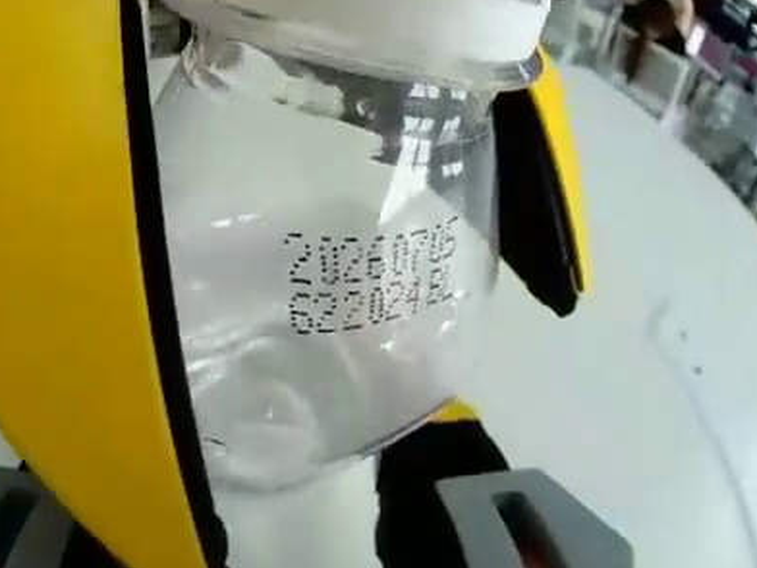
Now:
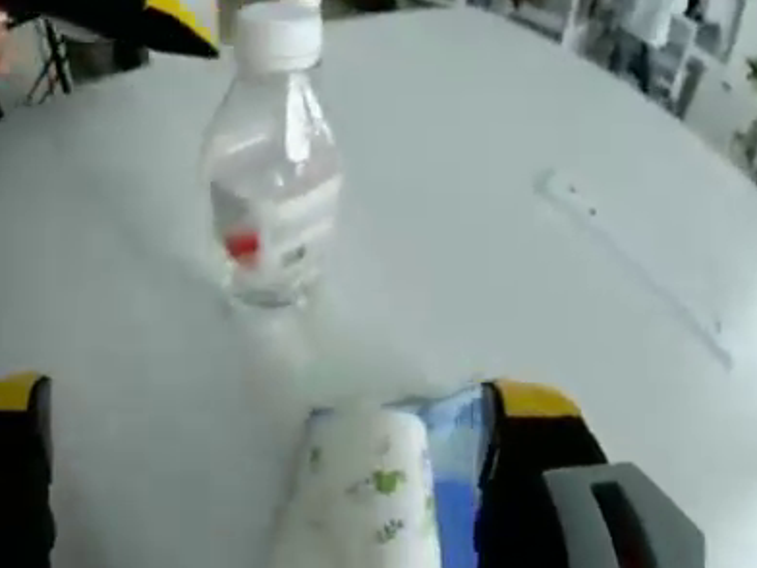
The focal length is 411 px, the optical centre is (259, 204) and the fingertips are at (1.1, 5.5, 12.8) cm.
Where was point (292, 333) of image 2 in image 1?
[270, 538]
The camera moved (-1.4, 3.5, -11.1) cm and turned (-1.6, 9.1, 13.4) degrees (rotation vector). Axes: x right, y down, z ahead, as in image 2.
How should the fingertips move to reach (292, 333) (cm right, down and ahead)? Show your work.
Match in image 1: (270, 538)
Lens distortion: too large to triangulate
Estimated depth: about 23.8 cm
Right of the camera: about 2.0 cm
Down from the camera: about 7.7 cm
From the fingertips = (right, down, depth) - fingertips = (2.0, 7.7, 23.8) - (1.1, 5.5, 12.8) = (0.9, 2.2, 11.0) cm
Is that point where the fingertips would close? no
